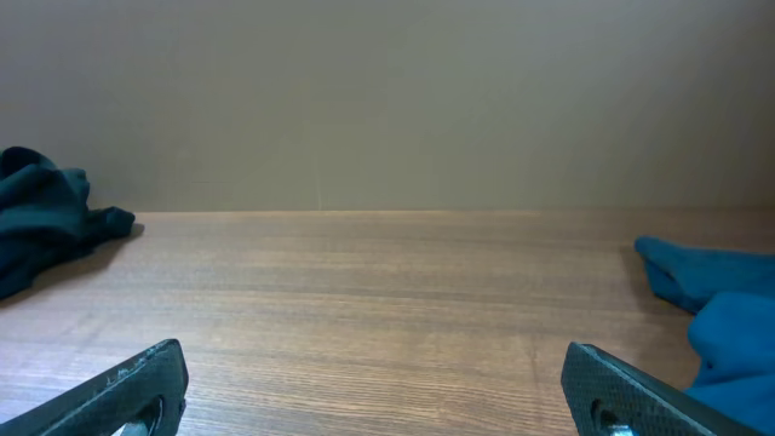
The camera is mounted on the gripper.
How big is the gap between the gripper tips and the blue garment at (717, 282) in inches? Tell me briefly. 14.8 inches, roughly.
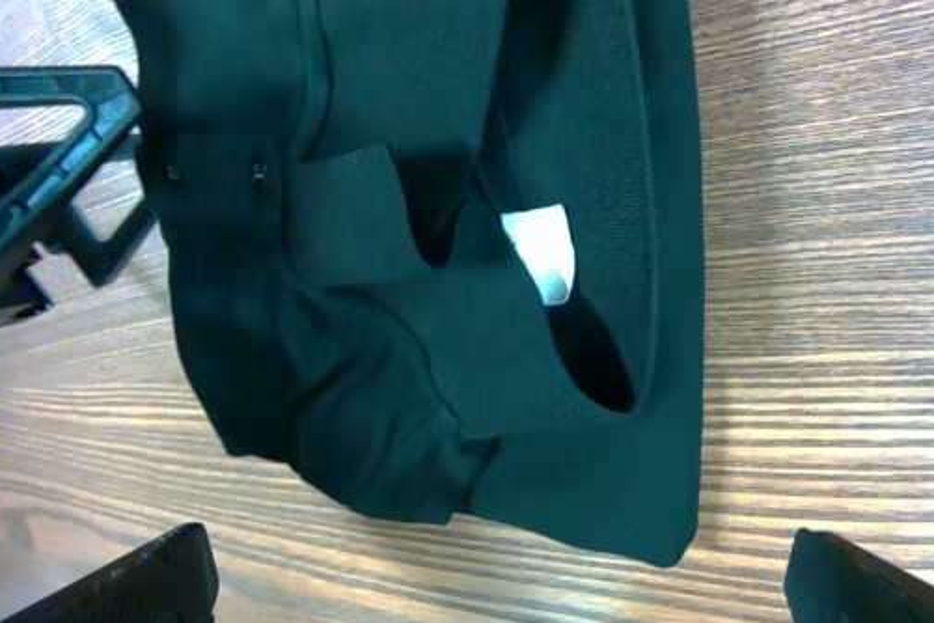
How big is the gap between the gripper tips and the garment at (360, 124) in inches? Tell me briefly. 6.8 inches, roughly.
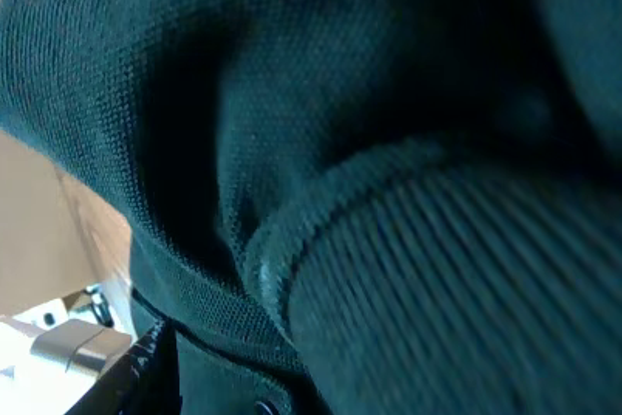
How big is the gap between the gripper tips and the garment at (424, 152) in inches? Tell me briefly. 1.9 inches, roughly.
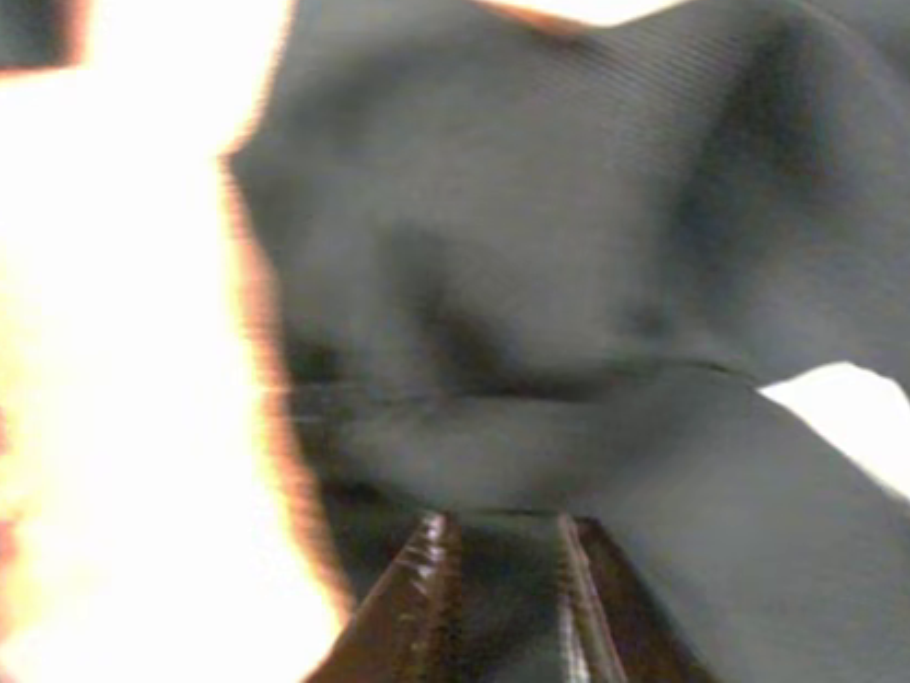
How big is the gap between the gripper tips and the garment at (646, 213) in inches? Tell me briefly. 4.1 inches, roughly.
